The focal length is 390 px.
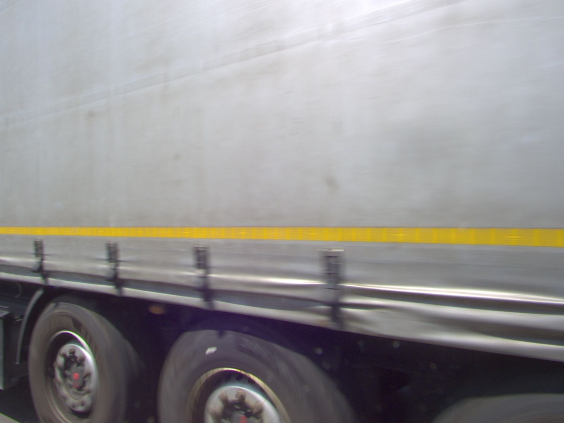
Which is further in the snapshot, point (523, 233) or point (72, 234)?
point (72, 234)

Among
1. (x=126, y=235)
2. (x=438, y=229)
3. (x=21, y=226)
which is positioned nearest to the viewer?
(x=438, y=229)

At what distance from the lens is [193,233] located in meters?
1.80

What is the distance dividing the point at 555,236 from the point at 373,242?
0.54 m

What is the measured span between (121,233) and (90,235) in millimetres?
264

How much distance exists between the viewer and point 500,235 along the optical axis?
132 centimetres

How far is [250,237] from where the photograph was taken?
5.31ft

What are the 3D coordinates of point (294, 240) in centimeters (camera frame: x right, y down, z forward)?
(5, 11, 151)

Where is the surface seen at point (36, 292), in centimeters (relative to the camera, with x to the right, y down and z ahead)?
(-238, 76, 356)

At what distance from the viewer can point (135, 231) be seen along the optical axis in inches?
76.8

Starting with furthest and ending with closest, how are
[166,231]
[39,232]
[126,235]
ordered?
[39,232]
[126,235]
[166,231]

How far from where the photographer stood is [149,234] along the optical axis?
190cm

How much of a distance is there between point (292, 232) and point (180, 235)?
0.60 m

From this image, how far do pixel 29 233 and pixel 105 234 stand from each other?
0.83m

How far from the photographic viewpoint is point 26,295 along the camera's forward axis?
354cm

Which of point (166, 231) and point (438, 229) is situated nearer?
point (438, 229)

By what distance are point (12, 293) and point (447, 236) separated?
392cm

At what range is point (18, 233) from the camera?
2.52 meters

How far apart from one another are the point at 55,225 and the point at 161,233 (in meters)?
0.92

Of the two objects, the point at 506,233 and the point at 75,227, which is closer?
the point at 506,233

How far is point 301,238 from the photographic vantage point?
1412 mm

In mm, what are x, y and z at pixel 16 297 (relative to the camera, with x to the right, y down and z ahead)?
(-2526, 788, 3477)

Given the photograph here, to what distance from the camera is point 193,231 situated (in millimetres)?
1785
